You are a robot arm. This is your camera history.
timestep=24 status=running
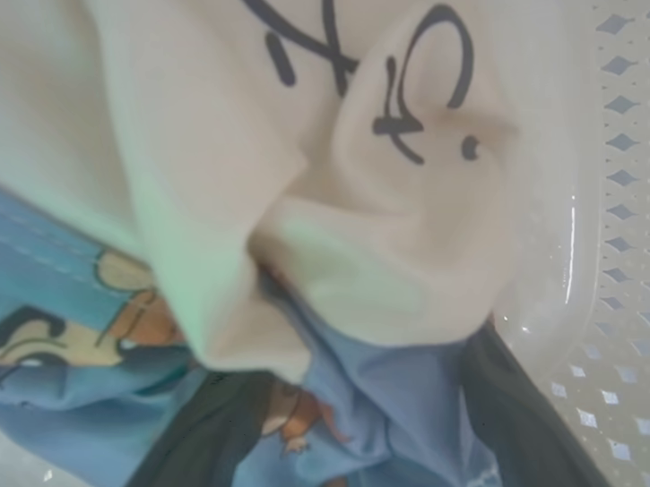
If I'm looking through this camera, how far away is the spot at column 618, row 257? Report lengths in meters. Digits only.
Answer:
0.139
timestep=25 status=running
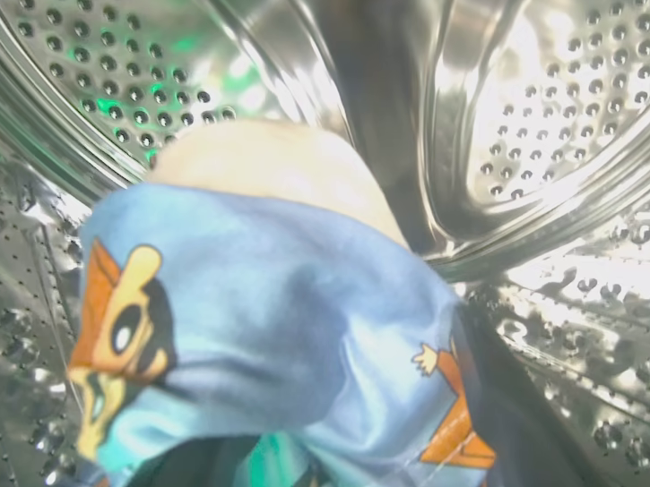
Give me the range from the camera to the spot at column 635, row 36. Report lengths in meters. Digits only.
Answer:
0.254
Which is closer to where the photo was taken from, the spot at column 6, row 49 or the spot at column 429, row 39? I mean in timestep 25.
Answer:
spot at column 429, row 39
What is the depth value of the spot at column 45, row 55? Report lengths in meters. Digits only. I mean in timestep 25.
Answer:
0.302
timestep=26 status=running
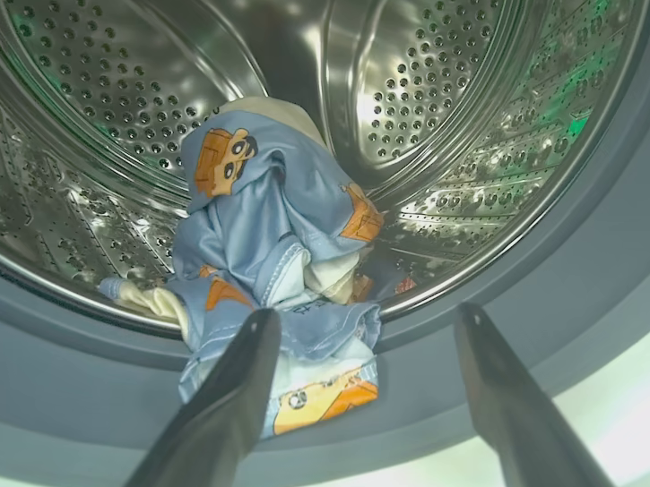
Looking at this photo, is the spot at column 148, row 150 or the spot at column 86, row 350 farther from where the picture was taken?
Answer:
spot at column 148, row 150
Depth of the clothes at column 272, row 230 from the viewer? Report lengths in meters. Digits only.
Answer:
0.244
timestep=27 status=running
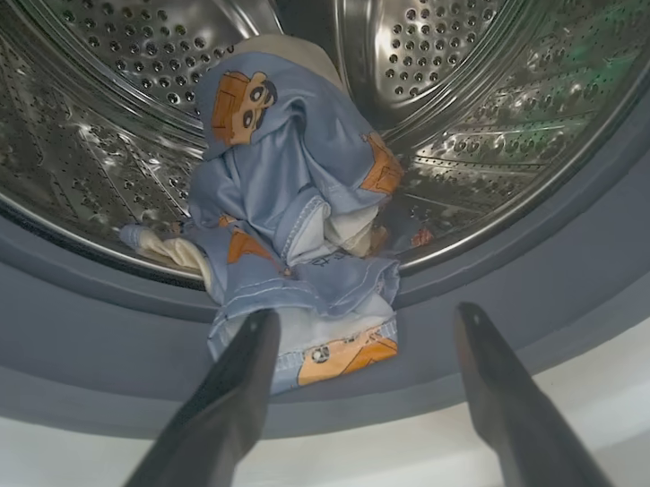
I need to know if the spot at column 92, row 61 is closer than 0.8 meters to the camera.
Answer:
Yes
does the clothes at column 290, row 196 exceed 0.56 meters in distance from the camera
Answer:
No
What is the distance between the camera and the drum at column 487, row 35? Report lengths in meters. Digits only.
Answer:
0.436
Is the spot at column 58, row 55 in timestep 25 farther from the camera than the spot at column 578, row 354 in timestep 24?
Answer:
Yes
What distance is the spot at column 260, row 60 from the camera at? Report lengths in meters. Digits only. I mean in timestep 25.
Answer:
0.280
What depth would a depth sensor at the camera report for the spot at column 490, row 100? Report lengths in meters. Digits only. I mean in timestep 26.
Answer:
0.456
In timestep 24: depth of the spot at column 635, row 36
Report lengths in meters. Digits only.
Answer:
0.110
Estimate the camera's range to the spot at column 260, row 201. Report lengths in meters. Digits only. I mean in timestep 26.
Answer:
0.244
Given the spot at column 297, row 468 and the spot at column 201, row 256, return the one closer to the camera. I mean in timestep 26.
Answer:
spot at column 297, row 468
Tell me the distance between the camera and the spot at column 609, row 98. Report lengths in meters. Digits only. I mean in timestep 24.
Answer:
0.124
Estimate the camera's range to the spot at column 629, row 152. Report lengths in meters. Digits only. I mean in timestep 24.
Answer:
0.125
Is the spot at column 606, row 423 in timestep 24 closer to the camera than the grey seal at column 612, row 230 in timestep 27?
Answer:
Yes
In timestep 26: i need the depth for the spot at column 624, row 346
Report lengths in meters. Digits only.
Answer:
0.163
